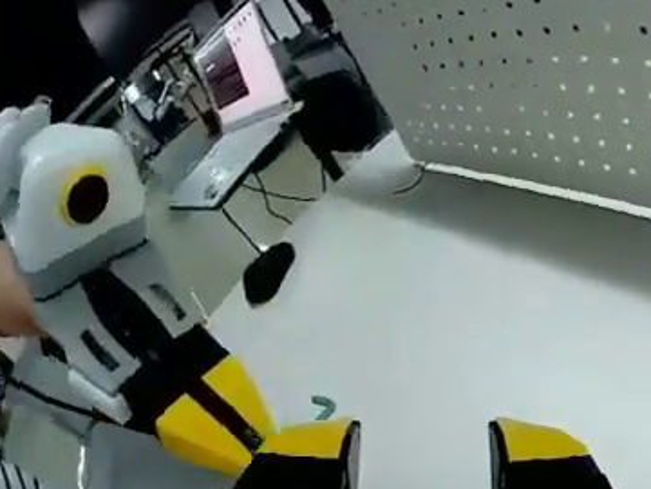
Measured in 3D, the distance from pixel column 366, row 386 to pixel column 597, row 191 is 11.2 inches.
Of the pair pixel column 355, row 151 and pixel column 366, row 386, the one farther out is pixel column 355, row 151.
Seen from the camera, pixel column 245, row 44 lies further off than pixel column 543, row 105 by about 16.3 inches.
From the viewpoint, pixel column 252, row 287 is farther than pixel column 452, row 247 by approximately 5.4 inches.
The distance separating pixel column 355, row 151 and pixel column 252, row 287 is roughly 92.0 inches.
